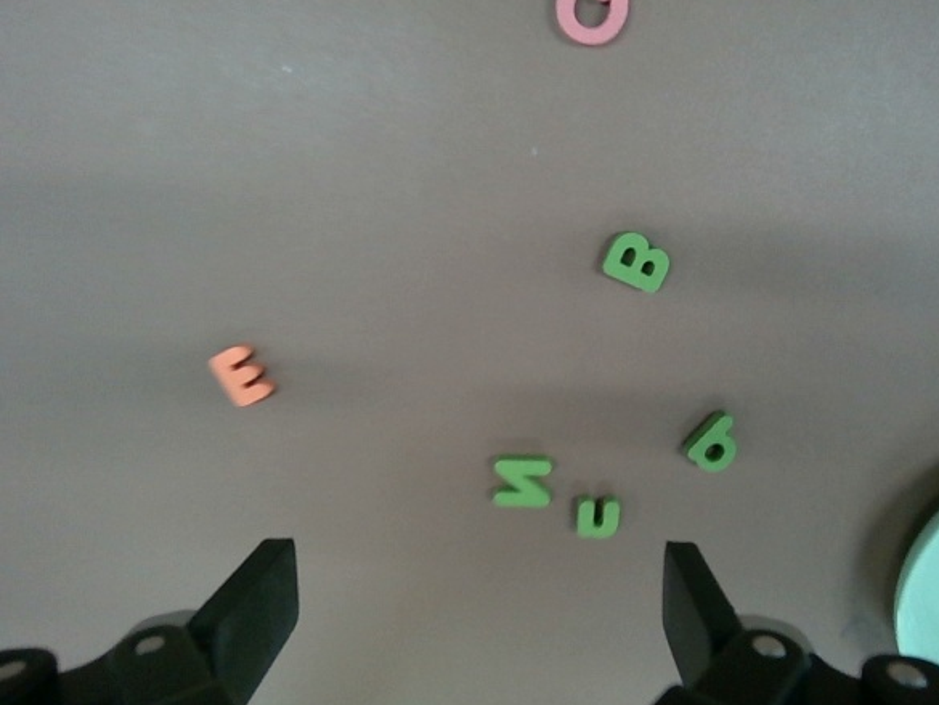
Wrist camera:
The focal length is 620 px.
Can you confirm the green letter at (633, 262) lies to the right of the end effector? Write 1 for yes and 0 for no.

1

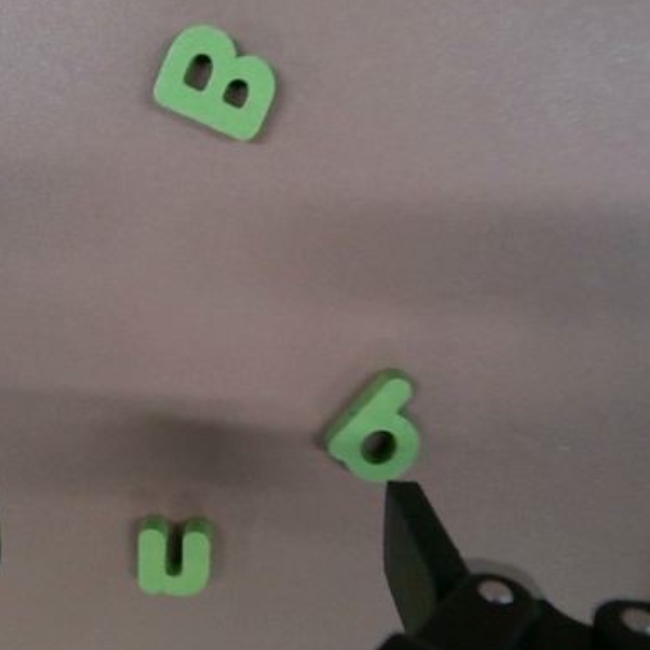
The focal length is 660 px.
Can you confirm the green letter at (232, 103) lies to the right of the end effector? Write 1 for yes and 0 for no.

1

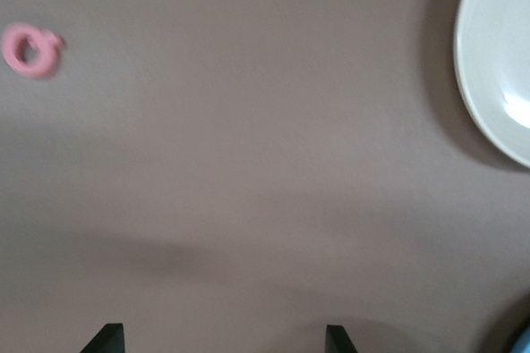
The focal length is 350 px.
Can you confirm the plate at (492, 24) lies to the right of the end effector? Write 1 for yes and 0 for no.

1

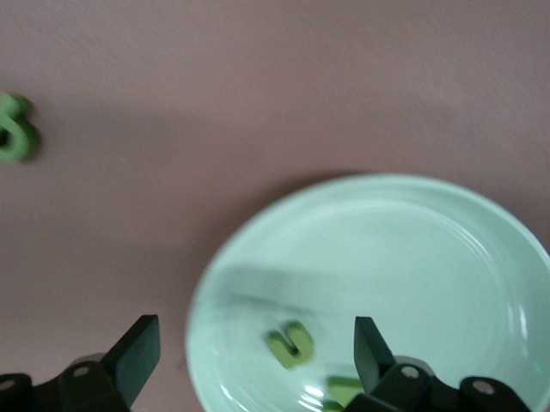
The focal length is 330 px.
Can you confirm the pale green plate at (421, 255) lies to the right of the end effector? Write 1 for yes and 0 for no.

1

